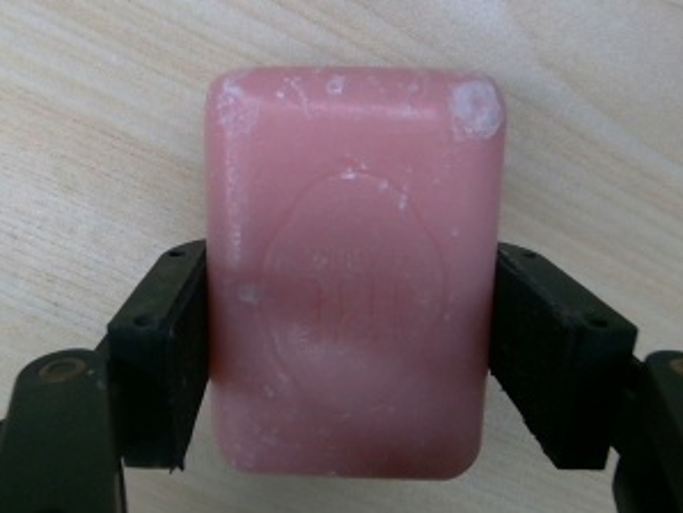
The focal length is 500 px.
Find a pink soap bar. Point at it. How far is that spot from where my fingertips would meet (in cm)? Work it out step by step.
Where the fingertips would meet: at (343, 283), depth ≈ 11.2 cm
Pink soap bar: at (354, 273), depth ≈ 7.9 cm
Forward = object depth - fingertip depth = 7.9 - 11.2 = -3.3 cm
Right of the fingertips ≈ -0.1 cm
Down from the fingertips ≈ -0.4 cm
Distance = √(forward² + right² + down²) = √((-3.3)² + (-0.1)² + (-0.4)²) = 3.3 cm
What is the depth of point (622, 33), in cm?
11.1
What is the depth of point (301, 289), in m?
0.08
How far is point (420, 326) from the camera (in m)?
0.08
